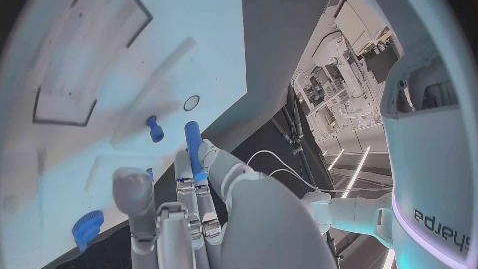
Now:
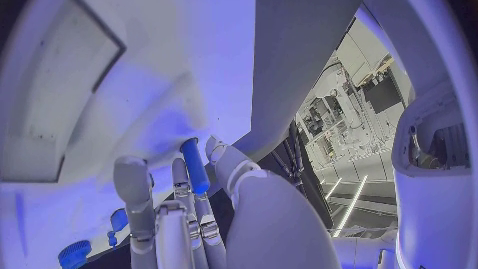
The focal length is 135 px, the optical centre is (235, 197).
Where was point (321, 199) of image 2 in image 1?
[324, 169]
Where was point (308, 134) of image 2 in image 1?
[309, 104]
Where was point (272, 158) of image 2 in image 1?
[271, 126]
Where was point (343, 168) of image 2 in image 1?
[346, 139]
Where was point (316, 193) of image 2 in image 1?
[318, 162]
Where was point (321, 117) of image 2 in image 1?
[322, 86]
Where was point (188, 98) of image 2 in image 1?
[191, 59]
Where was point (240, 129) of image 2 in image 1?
[237, 90]
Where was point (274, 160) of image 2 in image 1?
[273, 128]
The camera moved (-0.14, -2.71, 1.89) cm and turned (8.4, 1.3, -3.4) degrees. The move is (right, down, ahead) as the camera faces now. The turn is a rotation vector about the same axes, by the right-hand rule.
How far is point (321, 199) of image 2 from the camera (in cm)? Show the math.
Match in image 1: (324, 169)
Lens distortion: too large to triangulate
Depth by eye ≈ 144.4 cm
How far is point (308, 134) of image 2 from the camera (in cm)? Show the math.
Match in image 1: (309, 104)
Lens distortion: too large to triangulate
Depth by eye ≈ 322.6 cm
